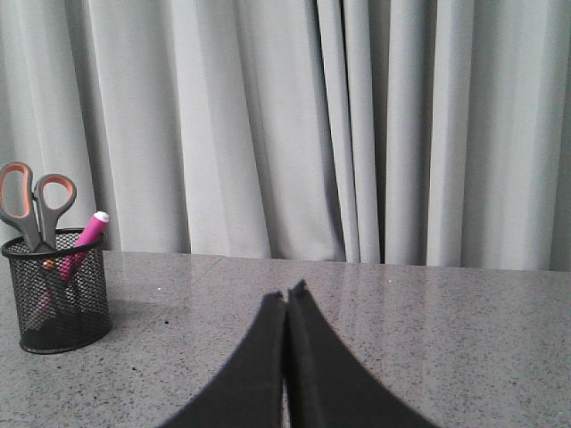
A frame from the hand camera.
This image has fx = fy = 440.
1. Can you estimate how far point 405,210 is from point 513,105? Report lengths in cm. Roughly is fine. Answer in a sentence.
The segment joining point 513,105 and point 405,210 has a length of 20 cm.
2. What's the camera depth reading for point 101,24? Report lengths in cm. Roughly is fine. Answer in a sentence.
The photo places point 101,24 at a depth of 62 cm.
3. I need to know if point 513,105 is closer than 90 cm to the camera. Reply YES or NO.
YES.
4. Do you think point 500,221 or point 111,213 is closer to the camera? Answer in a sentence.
Between point 500,221 and point 111,213, the one that comes first in depth is point 500,221.
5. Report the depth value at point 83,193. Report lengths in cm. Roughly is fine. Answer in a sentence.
By my estimate, point 83,193 is 71 cm from the camera.
